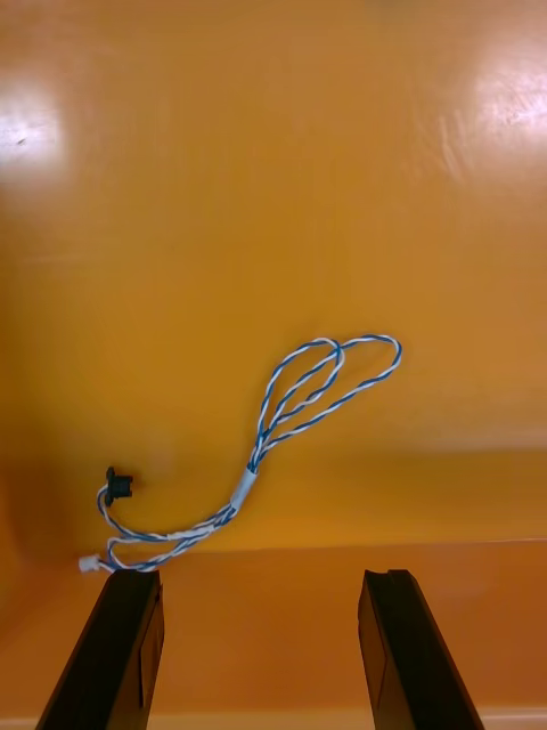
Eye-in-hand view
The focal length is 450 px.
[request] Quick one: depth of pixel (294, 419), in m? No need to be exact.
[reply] 0.18 m.
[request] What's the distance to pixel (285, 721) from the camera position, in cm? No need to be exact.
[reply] Roughly 15 cm.
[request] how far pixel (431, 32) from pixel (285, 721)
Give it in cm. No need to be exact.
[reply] I get 22 cm.
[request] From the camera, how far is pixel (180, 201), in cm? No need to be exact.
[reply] Looks like 15 cm.
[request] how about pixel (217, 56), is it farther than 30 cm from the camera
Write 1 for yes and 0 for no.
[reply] 0
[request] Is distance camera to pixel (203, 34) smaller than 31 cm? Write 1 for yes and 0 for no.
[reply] 1
